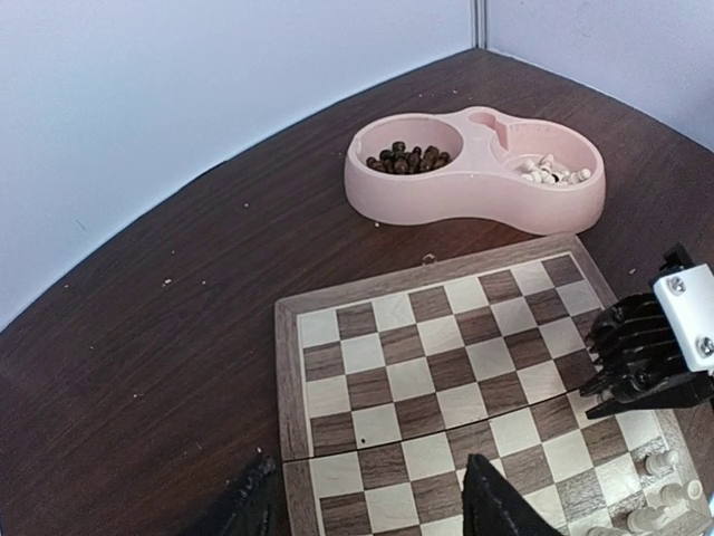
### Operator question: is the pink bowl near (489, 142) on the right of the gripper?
Yes.

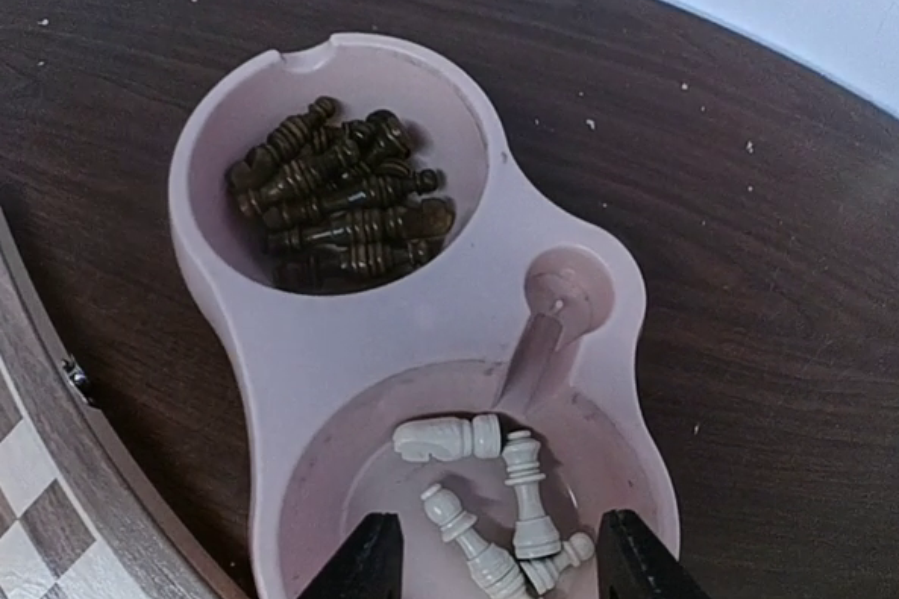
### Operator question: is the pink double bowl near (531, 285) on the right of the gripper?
Yes.

